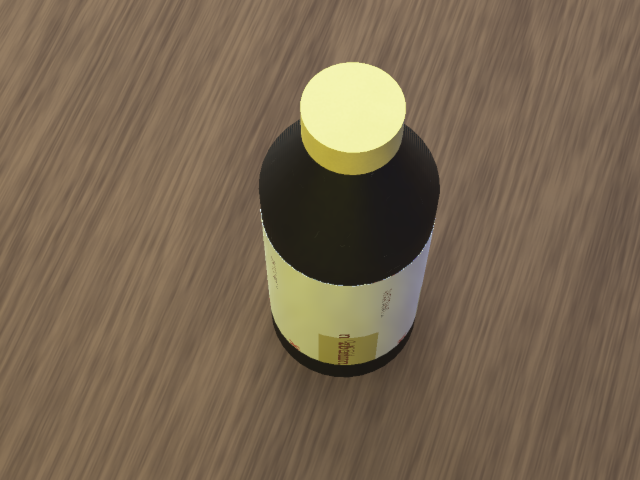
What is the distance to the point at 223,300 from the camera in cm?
47.3

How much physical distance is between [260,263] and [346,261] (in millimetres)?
123

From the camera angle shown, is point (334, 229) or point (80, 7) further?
point (80, 7)

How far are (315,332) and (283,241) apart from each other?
0.06 m

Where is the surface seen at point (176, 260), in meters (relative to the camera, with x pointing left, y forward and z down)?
(0.059, 0.481, 0.008)

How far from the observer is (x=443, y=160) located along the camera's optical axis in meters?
0.50

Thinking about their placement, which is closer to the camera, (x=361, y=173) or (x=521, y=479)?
(x=361, y=173)

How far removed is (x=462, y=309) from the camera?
1.546 feet

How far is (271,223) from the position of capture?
36.8cm

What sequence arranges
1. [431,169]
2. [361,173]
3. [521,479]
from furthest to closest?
[521,479] > [431,169] > [361,173]

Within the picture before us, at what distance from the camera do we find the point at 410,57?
523 mm

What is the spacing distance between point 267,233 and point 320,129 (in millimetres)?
61

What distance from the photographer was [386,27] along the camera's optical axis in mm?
530

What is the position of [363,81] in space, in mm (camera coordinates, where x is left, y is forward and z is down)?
(-12, 336, -46)

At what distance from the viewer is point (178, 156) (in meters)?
0.50

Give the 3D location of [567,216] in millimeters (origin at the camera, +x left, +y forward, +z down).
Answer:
(-103, 489, -10)

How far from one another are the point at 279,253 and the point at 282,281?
0.02 meters

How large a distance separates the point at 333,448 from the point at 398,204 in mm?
131

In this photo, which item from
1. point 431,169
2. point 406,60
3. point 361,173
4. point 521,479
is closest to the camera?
point 361,173

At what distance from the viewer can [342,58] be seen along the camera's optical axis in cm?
52.3

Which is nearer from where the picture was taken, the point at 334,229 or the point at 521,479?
the point at 334,229

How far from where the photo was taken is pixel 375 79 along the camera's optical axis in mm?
337

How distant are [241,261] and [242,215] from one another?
21 mm
